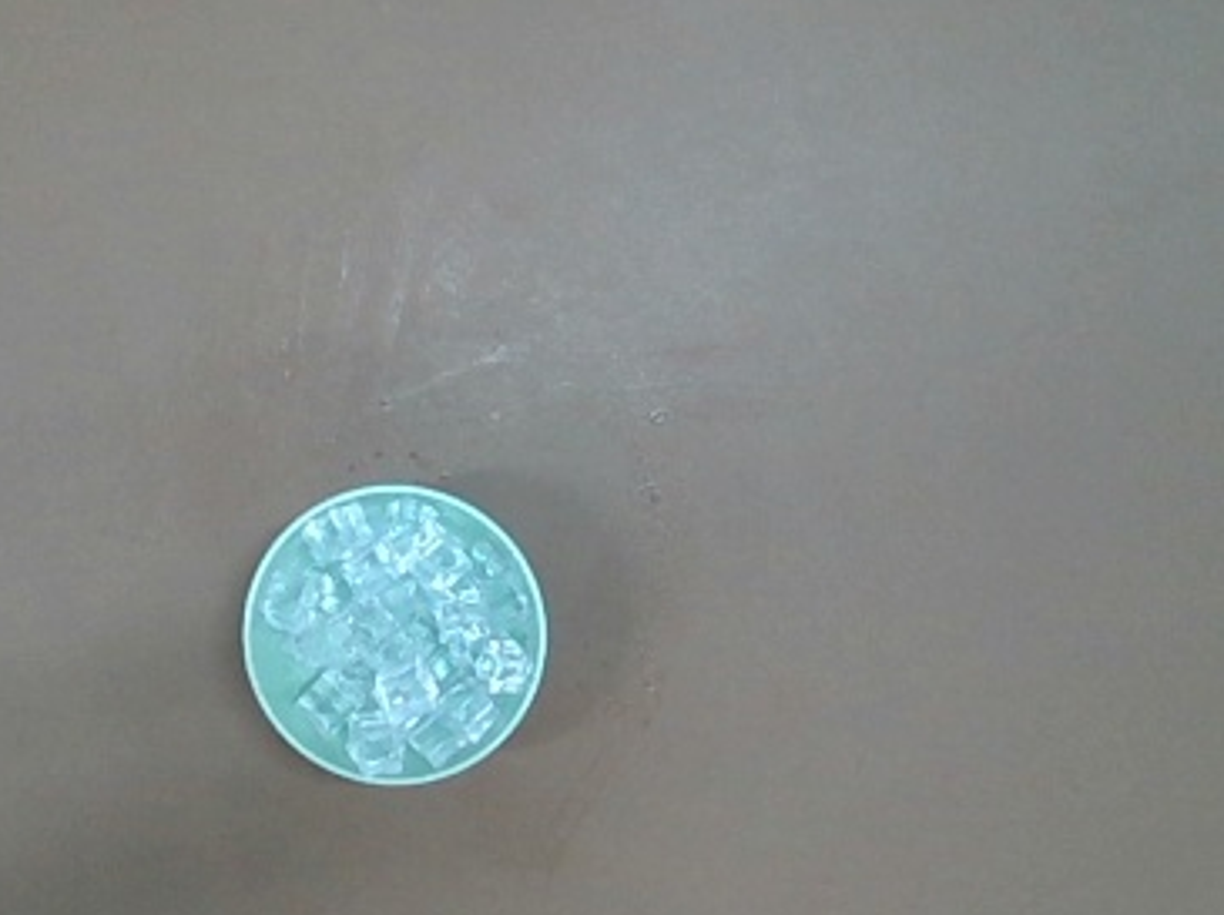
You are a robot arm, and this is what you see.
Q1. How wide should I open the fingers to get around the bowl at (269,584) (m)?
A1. 0.136 m

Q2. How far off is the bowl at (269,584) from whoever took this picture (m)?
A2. 0.577 m

